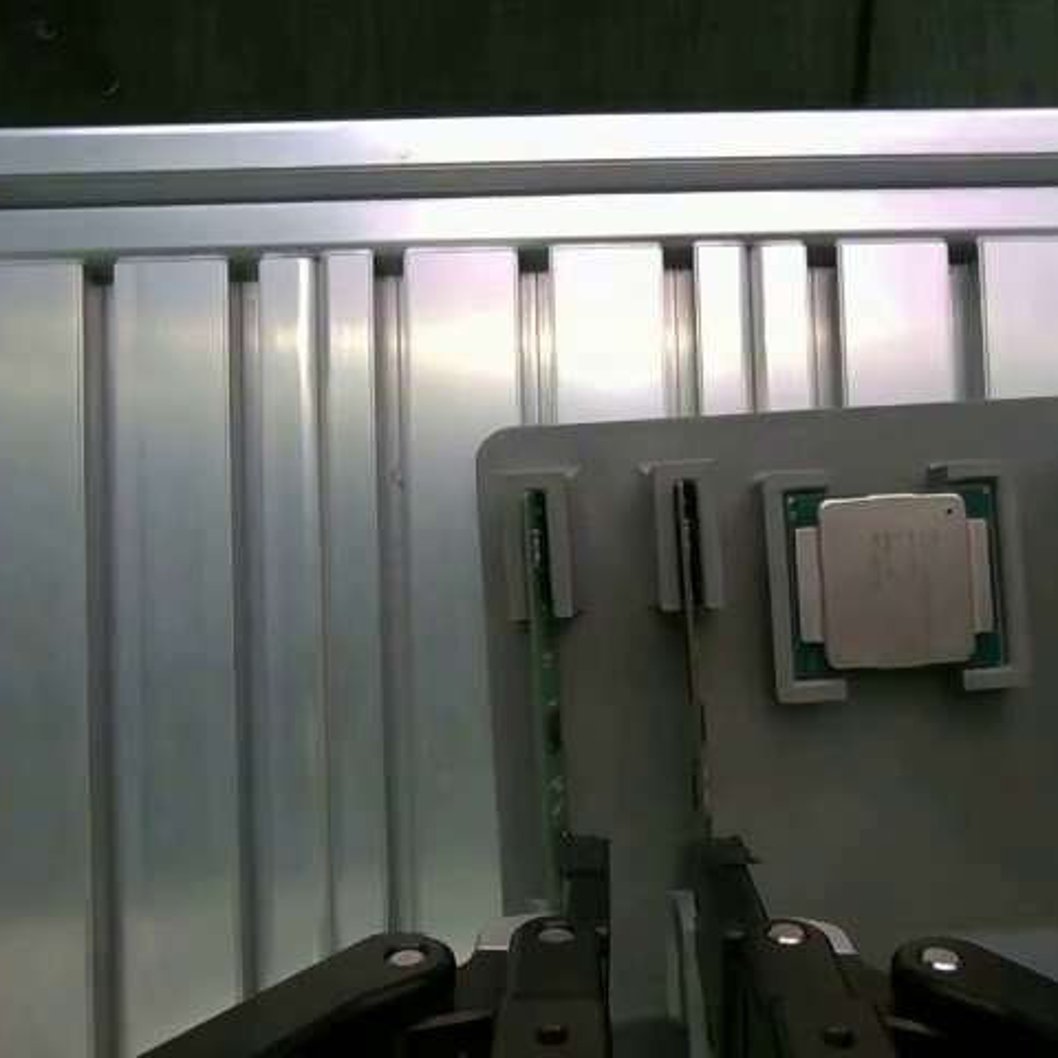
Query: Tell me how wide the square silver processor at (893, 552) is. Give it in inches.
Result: I'd put it at 1.5 inches.
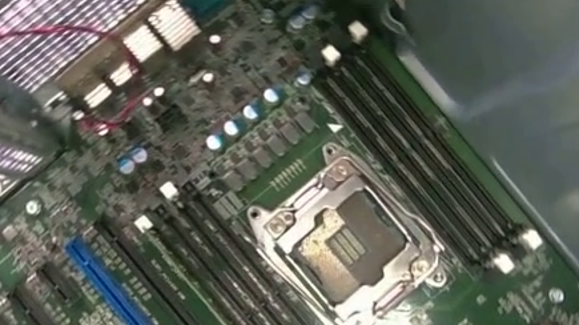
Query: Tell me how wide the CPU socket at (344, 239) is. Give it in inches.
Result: I'd put it at 3.0 inches.
